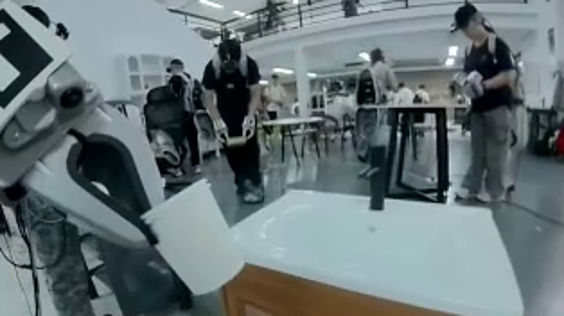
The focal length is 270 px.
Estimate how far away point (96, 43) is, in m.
3.071
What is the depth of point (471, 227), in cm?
53.3
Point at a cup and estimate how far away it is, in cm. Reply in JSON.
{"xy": [200, 237], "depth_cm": 20.8}
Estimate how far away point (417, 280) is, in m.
0.405
